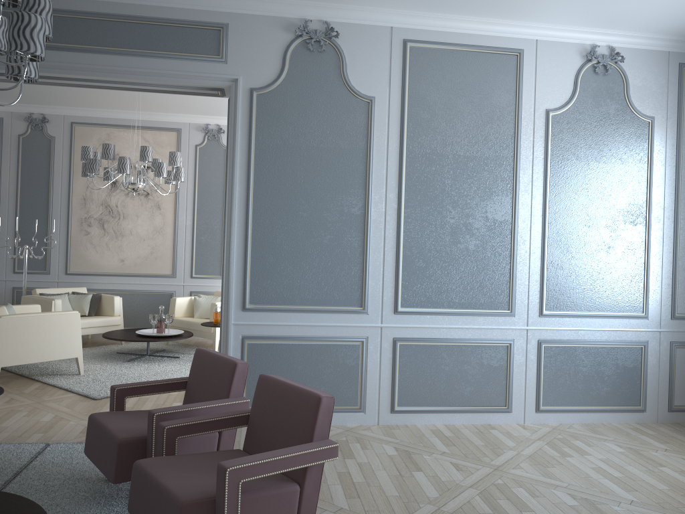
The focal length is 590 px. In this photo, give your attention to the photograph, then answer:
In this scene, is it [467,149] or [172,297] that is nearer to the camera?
[467,149]

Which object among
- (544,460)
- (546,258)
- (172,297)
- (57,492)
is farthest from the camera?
(172,297)

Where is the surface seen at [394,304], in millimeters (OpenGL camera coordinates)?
(347, -385, -3974)

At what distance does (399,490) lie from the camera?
288 centimetres

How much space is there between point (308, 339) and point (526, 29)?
2.58 m

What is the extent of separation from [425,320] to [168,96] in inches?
158

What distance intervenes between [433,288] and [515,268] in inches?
23.4

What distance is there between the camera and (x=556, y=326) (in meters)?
4.13

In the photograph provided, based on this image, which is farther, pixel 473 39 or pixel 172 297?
pixel 172 297

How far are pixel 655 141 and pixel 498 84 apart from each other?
1236 millimetres

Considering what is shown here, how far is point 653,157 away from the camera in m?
4.23

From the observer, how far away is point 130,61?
3730 mm

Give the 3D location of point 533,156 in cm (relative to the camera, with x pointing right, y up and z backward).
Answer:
(132, 62, -411)

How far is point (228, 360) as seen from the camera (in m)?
2.78

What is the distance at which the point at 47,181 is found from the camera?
7.10 m

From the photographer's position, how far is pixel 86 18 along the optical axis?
3694 millimetres

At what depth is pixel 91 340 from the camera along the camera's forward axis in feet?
22.8

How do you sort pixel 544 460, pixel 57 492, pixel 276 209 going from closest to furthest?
pixel 57 492
pixel 544 460
pixel 276 209

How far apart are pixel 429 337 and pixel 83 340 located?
15.1 ft

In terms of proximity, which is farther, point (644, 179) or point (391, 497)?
point (644, 179)

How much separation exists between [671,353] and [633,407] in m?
0.48

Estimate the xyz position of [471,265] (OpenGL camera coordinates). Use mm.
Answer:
(882, -128, -4044)

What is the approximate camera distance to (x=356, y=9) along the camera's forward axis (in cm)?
387
